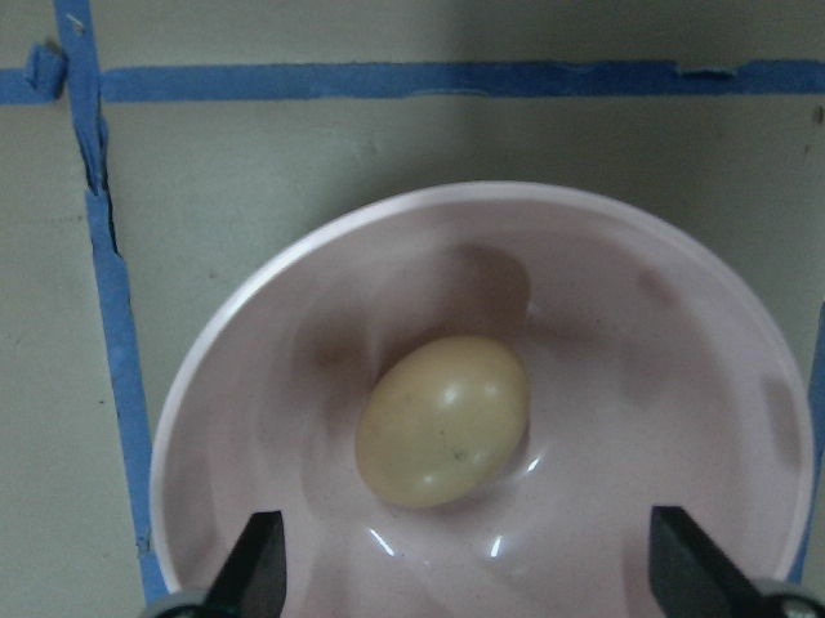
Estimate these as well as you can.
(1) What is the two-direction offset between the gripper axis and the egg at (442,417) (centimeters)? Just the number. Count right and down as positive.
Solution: -0.5, -2.7
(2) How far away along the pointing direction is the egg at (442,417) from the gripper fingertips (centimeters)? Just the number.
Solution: 0.8
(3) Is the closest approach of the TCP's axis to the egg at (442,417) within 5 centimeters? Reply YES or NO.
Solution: YES
